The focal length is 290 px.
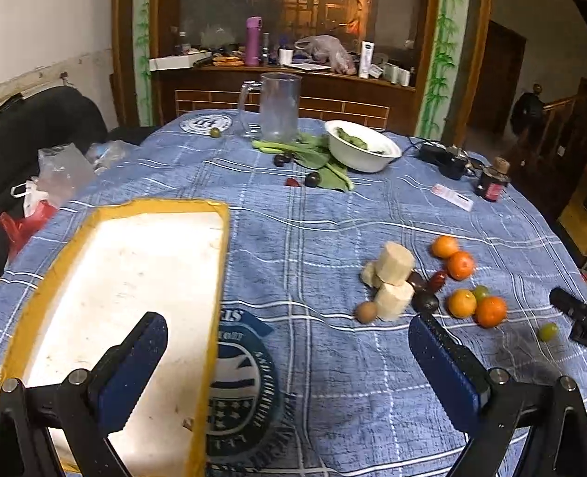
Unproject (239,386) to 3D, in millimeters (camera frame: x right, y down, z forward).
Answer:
(-42, 117, 201)

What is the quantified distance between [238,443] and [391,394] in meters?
0.128

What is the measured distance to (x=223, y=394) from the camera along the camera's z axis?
0.654ft

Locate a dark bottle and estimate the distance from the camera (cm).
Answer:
[493, 185], 47.3 cm

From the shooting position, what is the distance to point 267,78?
0.472 metres

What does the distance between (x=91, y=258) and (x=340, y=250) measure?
12.09 inches

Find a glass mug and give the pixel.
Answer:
(276,106)

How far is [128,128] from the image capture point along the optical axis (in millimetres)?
1163

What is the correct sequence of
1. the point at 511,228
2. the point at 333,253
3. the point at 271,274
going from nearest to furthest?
the point at 271,274 < the point at 333,253 < the point at 511,228

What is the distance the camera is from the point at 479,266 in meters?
0.332

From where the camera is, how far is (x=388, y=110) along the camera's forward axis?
110.9 cm

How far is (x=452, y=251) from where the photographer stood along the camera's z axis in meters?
0.324

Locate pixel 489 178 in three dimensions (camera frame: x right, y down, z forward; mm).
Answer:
(401, -119, 474)

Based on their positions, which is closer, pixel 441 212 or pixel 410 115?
pixel 441 212

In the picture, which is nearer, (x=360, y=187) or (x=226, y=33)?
(x=360, y=187)

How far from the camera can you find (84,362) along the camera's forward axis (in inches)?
7.48

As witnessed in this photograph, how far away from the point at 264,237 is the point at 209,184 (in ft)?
0.500

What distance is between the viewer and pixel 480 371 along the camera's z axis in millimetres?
64

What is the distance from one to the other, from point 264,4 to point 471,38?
97.5 centimetres

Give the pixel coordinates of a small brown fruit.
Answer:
[366, 311]
